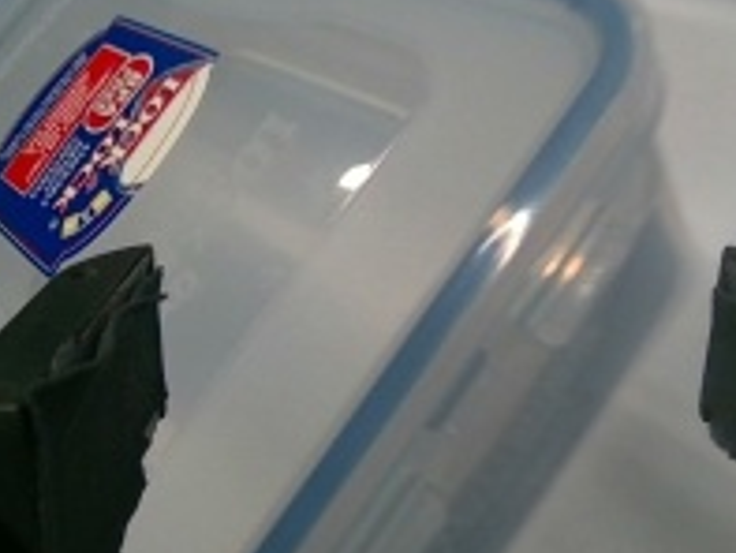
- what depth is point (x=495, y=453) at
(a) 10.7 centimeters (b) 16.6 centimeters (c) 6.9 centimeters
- (b)
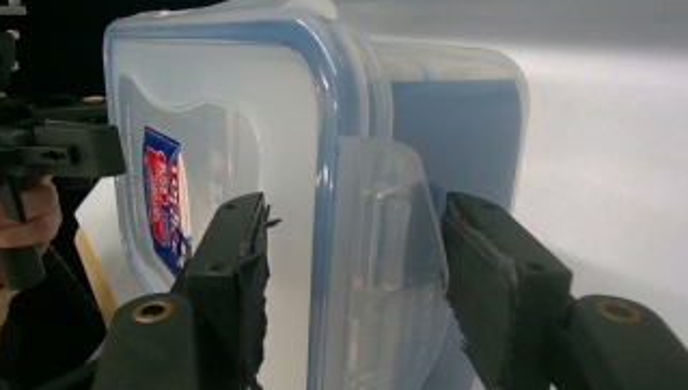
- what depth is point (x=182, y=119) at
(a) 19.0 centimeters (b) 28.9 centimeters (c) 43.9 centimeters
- (a)
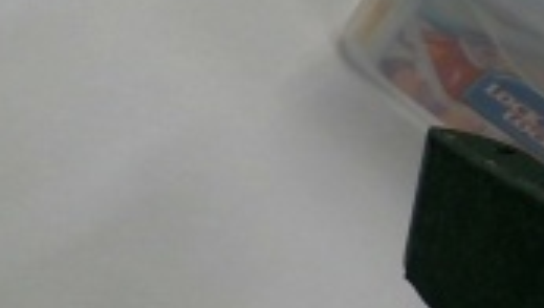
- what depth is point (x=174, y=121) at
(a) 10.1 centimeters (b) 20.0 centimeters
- (b)
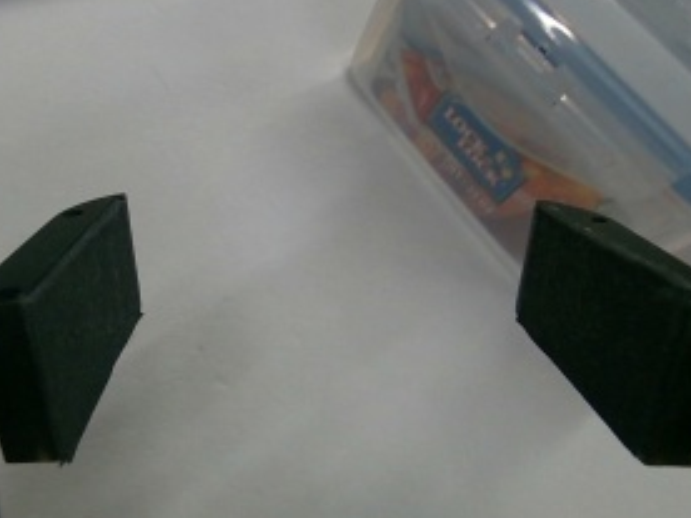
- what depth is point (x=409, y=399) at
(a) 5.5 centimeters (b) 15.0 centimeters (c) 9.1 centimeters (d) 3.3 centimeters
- (b)
